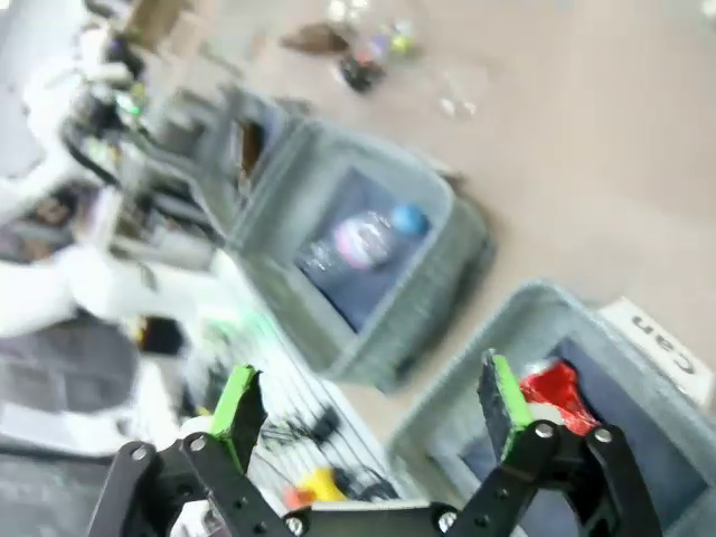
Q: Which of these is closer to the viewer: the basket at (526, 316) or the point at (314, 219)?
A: the basket at (526, 316)
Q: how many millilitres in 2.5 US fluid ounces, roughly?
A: About 74 ml.
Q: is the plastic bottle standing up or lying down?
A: It's lying on its side in the bin.
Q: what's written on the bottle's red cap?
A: The cap is blue, not red, and no writing can be made out on it.
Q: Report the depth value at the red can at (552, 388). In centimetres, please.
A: 29.7 cm
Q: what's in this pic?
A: A blurry wrist-camera view of a gripper with green-lined fingers over a tabletop with grey bins, one holding a clear plastic bottle and another a shiny red item, with a cluttered workspace to the left.
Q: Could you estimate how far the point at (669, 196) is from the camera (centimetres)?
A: 28.1 cm
